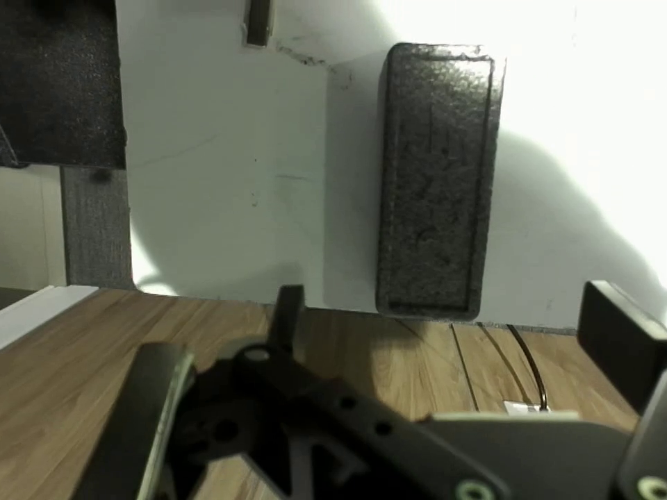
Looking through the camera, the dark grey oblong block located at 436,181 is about 23.4 cm away.
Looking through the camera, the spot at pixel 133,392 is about 10.1 cm away.
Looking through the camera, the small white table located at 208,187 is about 26.8 cm away.
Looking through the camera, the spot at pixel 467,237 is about 23.4 cm away.
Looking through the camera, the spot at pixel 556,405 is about 90.9 cm away.
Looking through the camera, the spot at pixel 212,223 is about 27.2 cm away.
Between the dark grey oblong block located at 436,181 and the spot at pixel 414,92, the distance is 4.2 cm.
